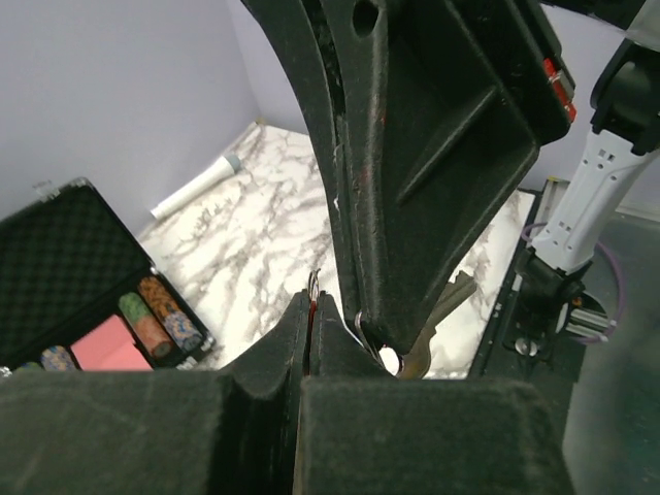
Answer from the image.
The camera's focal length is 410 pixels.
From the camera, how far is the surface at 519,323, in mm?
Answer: roughly 646 mm
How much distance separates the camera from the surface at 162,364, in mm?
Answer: roughly 659 mm
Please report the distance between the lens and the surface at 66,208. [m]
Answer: roughly 0.64 m
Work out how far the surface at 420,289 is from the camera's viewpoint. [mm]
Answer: roughly 100 mm
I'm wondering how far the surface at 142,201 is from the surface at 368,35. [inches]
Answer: roughly 35 in
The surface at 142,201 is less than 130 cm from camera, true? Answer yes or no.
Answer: yes
